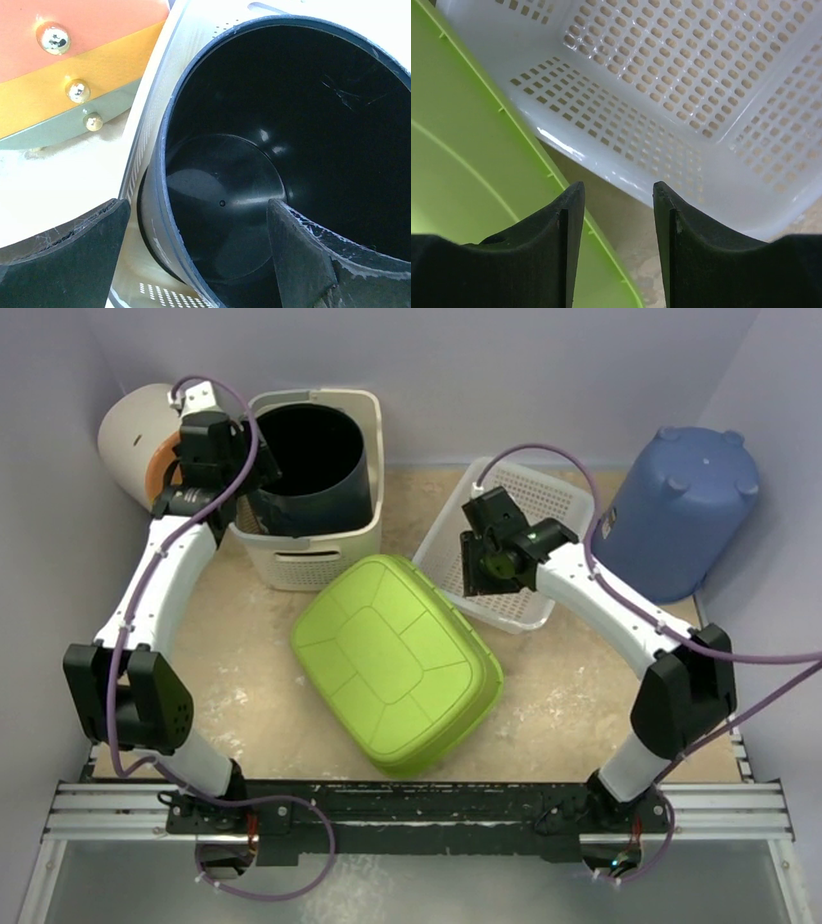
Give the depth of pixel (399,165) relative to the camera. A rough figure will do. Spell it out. Nine inches
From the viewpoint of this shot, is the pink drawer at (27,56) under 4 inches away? No
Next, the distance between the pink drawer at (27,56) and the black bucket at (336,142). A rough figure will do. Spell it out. Eleven inches
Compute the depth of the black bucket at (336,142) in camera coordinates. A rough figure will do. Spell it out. Twelve inches
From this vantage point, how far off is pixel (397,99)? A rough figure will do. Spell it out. Nine inches
